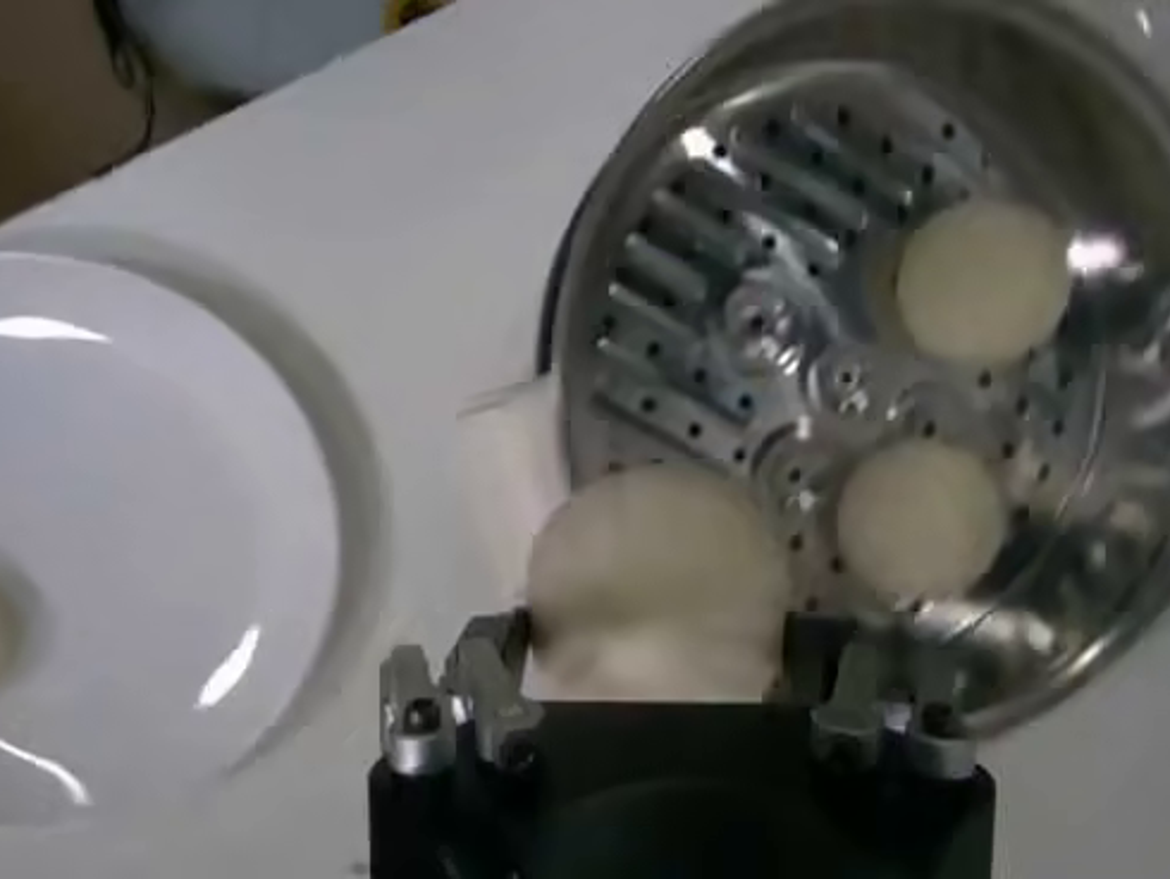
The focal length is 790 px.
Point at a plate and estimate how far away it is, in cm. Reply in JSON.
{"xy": [87, 452], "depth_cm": 44.8}
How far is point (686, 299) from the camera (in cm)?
35.9
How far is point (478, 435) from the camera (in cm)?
30.7
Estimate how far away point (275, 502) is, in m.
0.459
